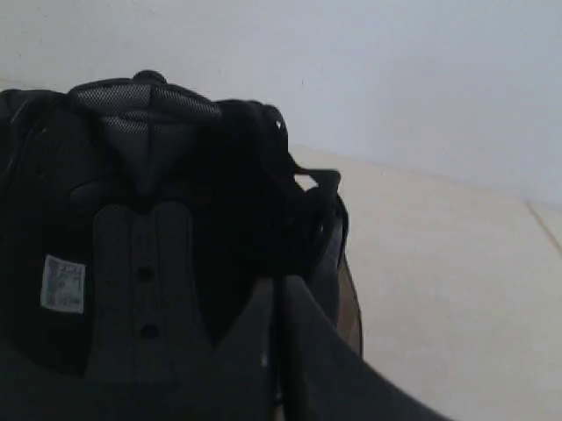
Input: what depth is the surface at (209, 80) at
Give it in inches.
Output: The camera is 26 inches from the surface at (209, 80).
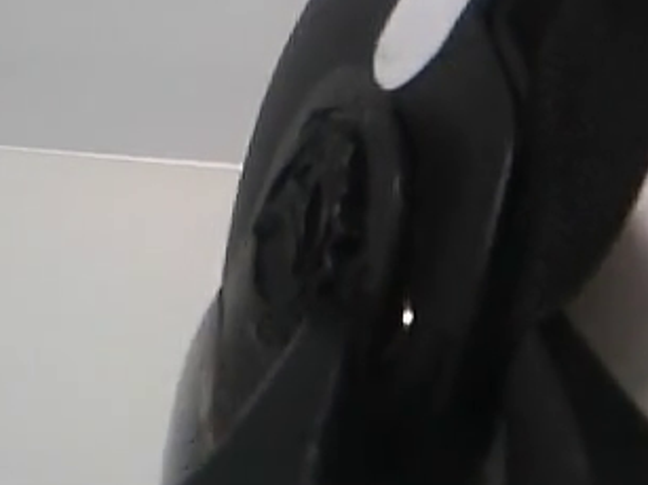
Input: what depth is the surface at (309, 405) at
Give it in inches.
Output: The camera is 4 inches from the surface at (309, 405).
